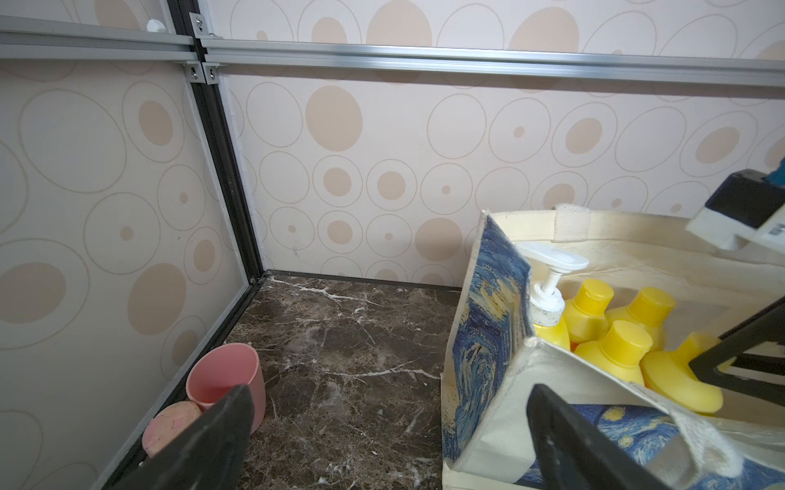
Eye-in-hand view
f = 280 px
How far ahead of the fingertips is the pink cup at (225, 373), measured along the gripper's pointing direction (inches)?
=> 7.5 inches.
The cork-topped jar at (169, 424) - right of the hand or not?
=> No.
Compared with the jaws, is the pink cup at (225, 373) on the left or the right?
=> Left.
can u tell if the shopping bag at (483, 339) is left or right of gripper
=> Right.
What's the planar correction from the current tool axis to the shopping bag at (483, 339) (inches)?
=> 3.8 inches right / 4.8 inches down.
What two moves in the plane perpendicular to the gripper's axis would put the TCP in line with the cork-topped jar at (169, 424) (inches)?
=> 8.6 inches left / 7.3 inches down.
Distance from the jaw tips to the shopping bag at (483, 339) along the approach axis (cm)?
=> 14.7 centimeters.
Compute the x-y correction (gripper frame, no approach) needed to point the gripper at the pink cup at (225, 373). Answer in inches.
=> 8.6 inches left / 8.6 inches down.
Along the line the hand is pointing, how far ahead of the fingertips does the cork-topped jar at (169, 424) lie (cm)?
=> 10.5 centimeters.
